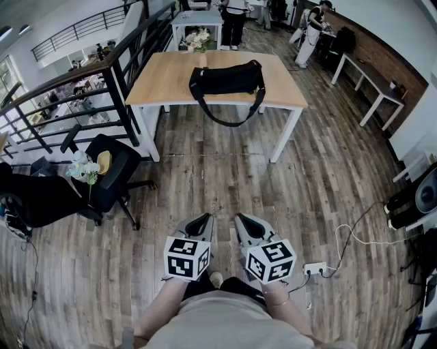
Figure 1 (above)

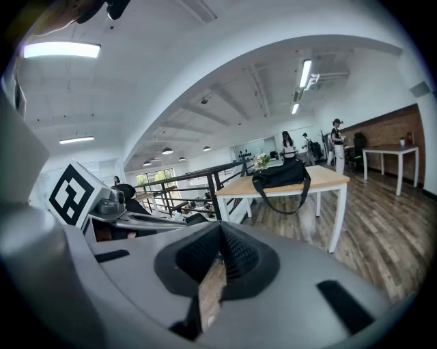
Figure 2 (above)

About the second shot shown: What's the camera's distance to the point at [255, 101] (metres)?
The point at [255, 101] sits about 3.92 metres away.
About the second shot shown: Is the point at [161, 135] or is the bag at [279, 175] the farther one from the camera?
It would be the point at [161, 135].
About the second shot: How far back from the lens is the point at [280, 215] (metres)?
Depth: 1.47 metres.
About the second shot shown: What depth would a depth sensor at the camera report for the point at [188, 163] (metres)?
6.54 metres from the camera.
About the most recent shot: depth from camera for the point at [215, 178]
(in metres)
1.40 metres, roughly.
